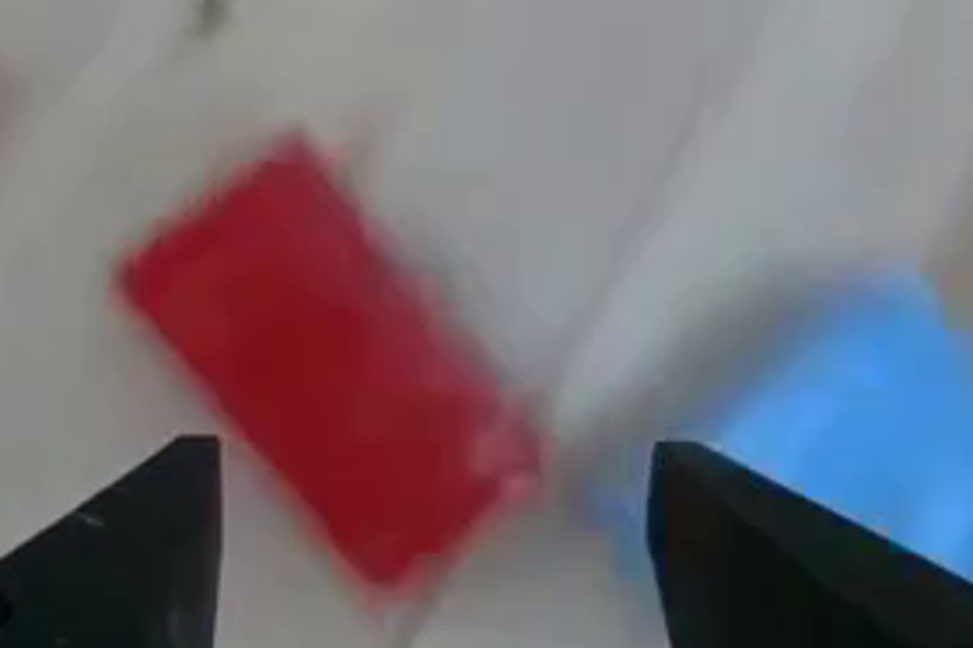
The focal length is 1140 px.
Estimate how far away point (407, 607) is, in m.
0.177
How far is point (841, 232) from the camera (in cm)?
18.5
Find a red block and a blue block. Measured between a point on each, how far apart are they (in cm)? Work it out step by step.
Red block: at (330, 362), depth ≈ 16.2 cm
Blue block: at (887, 446), depth ≈ 15.6 cm
Difference in the image plane ≈ 7.8 cm
Depth difference = 16.2 − 15.6 = 0.6 cm
Distance = √(difference in the image plane² + depth difference²) = √(7.8² + 0.6²) = 7.8 cm
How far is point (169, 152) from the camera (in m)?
0.177
